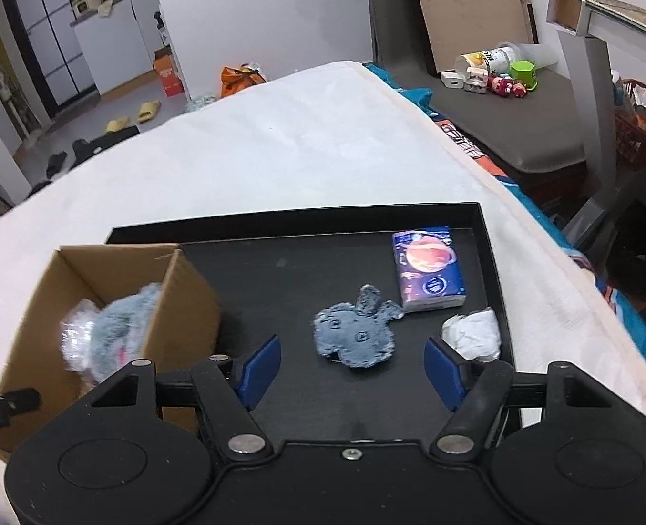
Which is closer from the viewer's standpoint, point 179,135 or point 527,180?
point 527,180

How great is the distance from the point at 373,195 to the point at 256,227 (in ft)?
0.420

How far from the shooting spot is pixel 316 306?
0.298 meters

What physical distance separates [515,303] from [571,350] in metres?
0.064

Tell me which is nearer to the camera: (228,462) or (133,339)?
(228,462)

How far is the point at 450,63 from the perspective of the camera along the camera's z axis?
0.612m

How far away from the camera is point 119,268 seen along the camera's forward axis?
0.261 metres

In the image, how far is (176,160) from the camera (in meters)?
0.503

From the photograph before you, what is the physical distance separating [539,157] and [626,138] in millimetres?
146

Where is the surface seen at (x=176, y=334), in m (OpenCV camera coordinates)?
(-0.098, 0.048, 0.218)

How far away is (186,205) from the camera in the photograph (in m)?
0.427

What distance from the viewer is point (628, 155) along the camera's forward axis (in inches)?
14.04

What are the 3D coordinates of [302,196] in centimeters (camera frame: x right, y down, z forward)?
(-2.4, -7.3, 39.4)

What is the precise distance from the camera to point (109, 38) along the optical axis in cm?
182.3

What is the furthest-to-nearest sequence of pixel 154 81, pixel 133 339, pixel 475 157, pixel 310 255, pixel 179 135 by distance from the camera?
pixel 154 81 → pixel 179 135 → pixel 475 157 → pixel 310 255 → pixel 133 339

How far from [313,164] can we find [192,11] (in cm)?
124.0

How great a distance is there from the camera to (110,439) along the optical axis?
0.053 metres

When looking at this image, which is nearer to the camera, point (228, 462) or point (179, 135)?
point (228, 462)

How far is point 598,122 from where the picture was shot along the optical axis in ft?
0.994

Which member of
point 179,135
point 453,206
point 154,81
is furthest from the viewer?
point 154,81

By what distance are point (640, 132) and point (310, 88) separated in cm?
53.3

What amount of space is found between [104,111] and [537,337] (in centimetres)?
273.7

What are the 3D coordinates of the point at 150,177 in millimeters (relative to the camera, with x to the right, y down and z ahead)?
(-266, -128, 489)
